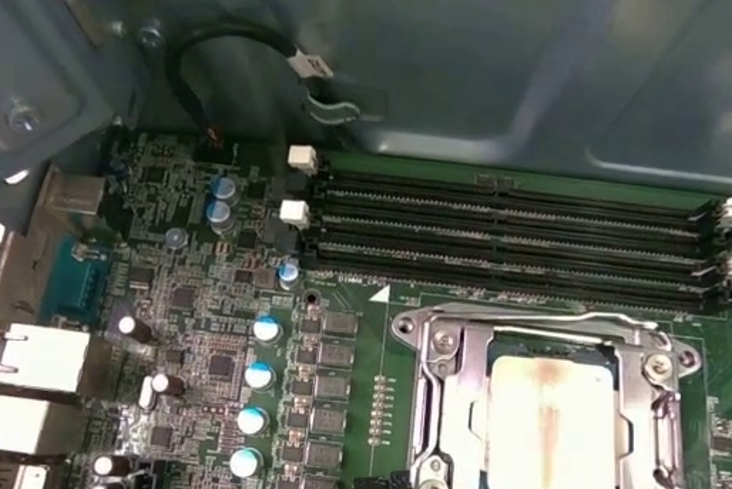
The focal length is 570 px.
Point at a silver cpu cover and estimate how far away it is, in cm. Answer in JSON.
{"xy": [547, 421], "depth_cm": 17.2}
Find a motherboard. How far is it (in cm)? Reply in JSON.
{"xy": [262, 378], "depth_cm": 17.4}
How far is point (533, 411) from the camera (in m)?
0.173
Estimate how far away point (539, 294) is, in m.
0.192
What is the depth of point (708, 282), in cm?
18.7
